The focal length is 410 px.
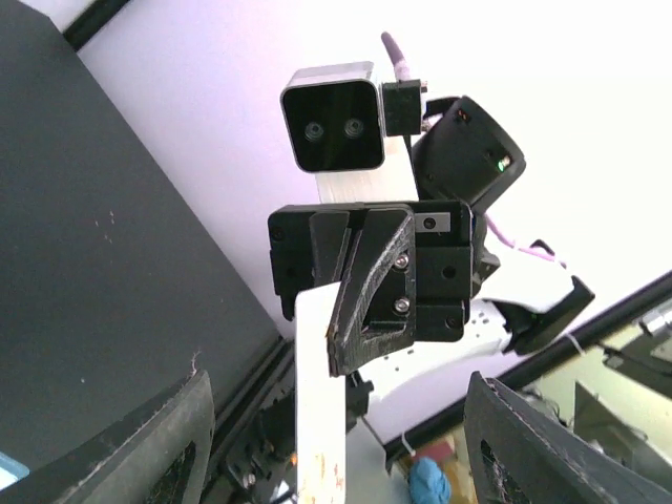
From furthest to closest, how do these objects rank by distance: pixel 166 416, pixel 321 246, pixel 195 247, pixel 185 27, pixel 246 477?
pixel 185 27
pixel 195 247
pixel 246 477
pixel 321 246
pixel 166 416

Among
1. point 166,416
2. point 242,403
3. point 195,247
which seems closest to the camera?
point 166,416

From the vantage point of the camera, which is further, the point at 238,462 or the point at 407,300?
the point at 238,462

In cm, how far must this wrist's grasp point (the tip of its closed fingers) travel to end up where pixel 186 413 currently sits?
3.4

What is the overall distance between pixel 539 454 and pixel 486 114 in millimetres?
232

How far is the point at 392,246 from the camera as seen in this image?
6.58 inches

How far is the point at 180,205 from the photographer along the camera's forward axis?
0.706 meters

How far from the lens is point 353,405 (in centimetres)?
44.8

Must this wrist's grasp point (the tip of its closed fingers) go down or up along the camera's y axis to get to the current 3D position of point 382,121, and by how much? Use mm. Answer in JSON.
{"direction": "up", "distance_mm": 90}

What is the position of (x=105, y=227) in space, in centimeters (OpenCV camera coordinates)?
(-28.2, -3.4, 50.0)

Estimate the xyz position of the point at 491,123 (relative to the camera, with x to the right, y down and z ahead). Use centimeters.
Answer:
(9.5, -8.1, 25.2)

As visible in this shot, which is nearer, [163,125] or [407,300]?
[407,300]

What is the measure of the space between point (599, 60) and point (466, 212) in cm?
68.5

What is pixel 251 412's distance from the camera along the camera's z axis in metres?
0.515

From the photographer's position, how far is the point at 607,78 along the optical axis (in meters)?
0.681

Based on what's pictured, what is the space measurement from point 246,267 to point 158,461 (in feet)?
2.490

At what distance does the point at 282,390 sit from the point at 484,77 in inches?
24.24

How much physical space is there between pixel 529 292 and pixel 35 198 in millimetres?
523

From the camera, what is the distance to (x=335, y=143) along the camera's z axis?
181 mm

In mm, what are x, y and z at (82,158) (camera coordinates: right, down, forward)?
(-339, -130, 545)

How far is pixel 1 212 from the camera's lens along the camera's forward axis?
38.3 cm

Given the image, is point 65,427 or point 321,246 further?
point 65,427

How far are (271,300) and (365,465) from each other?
13.52 inches

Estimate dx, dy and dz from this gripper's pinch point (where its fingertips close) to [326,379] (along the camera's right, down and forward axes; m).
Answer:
(-0.004, 0.006, 0.033)

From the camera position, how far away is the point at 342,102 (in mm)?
169

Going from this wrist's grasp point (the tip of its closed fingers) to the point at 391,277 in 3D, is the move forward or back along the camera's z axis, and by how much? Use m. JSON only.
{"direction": "forward", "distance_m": 0.087}

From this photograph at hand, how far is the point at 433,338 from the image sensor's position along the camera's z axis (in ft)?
0.661
